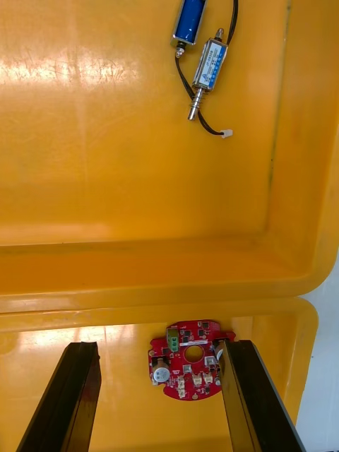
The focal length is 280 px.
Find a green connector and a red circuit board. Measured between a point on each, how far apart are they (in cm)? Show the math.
Green connector: at (172, 335), depth ≈ 26.9 cm
Red circuit board: at (183, 378), depth ≈ 27.8 cm
Offset across the image ≈ 5.0 cm
Depth offset = 27.8 - 26.9 = 0.9 cm
Distance = √(offset across the image² + depth offset²) = √(5.0² + 0.9²) = 5.1 cm
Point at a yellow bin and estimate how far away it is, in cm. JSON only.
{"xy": [104, 186], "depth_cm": 22.5}
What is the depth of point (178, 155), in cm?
22.1
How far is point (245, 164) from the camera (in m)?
0.227
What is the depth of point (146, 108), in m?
0.208
